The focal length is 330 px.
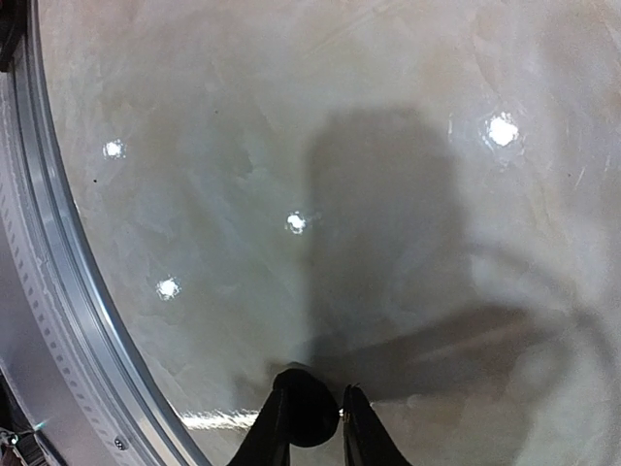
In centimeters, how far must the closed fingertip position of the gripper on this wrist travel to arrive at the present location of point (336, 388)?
0.9

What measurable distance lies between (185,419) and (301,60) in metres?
0.161

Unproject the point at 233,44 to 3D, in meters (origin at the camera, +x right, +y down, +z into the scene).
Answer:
(-0.024, -0.058, 0.089)

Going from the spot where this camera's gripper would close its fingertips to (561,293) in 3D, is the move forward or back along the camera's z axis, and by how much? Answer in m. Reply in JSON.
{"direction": "back", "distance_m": 0.025}

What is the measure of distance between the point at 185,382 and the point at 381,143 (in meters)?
0.124

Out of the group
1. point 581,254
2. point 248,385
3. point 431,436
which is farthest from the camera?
point 248,385

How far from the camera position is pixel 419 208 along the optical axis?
0.079m

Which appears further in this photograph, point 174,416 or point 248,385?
point 174,416

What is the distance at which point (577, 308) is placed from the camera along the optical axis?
67mm

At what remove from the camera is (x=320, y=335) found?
9.7cm

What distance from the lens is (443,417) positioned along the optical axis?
87 mm

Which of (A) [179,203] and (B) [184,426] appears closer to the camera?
(A) [179,203]

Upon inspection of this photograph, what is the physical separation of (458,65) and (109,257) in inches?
6.01

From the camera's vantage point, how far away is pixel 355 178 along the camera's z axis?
3.30 inches

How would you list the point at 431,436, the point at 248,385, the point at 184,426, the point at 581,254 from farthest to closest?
the point at 184,426
the point at 248,385
the point at 431,436
the point at 581,254

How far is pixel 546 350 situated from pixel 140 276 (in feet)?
0.483

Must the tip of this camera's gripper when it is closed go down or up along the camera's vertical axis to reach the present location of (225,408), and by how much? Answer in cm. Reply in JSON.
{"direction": "down", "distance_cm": 2.1}

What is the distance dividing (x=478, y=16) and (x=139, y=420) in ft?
0.793

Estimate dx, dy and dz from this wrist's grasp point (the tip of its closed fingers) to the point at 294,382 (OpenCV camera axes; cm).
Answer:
(-0.7, -0.4, 0.8)

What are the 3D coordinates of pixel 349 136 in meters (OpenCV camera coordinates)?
(0.010, -0.024, 0.082)

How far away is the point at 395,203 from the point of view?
8.1 centimetres

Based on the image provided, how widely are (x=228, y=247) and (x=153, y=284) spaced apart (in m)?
0.045

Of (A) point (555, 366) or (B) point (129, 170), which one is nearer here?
(A) point (555, 366)

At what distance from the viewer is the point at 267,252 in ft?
0.322

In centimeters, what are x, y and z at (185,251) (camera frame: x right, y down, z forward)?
(-4.4, 0.7, 11.1)

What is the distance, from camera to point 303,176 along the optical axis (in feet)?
0.293

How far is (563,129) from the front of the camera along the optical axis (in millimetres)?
61
